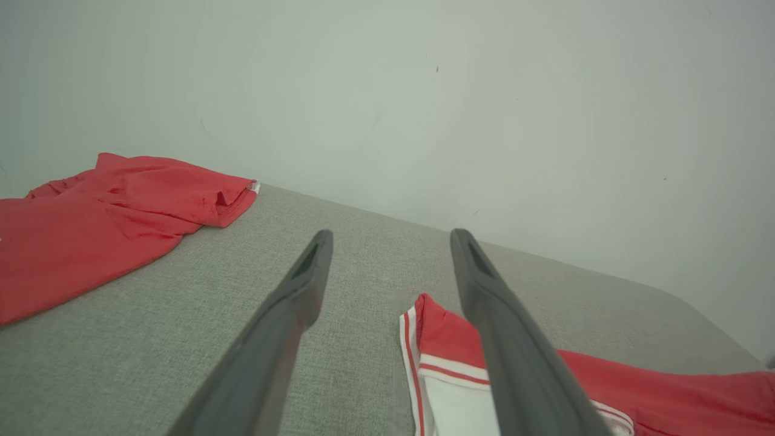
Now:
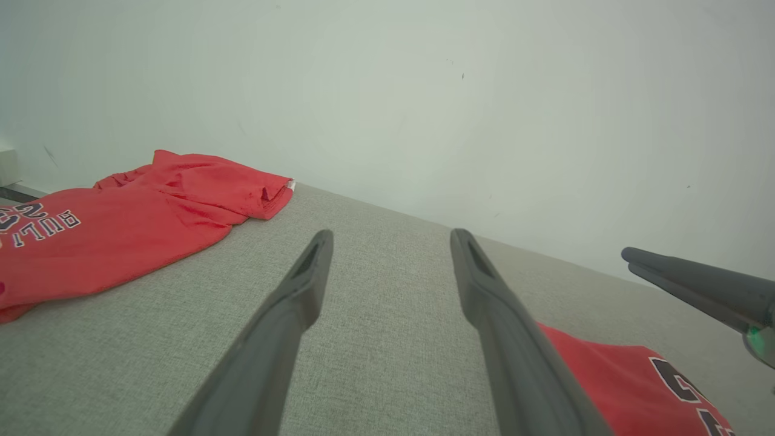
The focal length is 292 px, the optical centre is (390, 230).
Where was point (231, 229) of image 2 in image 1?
[181, 239]
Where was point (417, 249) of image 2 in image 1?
[390, 253]
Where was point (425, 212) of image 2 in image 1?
[403, 211]
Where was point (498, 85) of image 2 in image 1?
[473, 79]
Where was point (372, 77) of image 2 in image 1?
[342, 71]
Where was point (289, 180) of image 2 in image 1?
[253, 182]
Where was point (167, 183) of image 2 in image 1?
[109, 190]
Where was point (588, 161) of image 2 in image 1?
[565, 155]
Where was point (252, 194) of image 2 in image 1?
[205, 200]
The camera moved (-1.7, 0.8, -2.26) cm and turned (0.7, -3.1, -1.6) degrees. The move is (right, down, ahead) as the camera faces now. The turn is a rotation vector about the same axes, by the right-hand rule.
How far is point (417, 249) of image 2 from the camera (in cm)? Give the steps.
Match in image 1: (390, 253)
Lens distortion: small
With the camera's turn undone = (390, 253) rotated by (-0.7, 3.1, 1.6) degrees = (405, 257)
Parallax in x = 405 - 417 = -12 px
Pixels from centre = 405 - 390 = 15 px
Depth = (focal length · move right - pixels from centre · move ahead) / parallax = (292 · (-1.7) - 15 · (-2.26)) / (-12) = (-496.4 - (-33.9)) / (-12) = -462.5 / (-12) = 38.5 cm
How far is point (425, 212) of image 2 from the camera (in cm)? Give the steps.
Match in image 1: (403, 211)
Lens distortion: small
With the camera's turn undone = (403, 211) rotated by (-0.7, 3.1, 1.6) degrees = (419, 215)
Parallax in x = 419 - 425 = -6 px, too small to triangulate
Depth by eye ≈ 67.2 cm
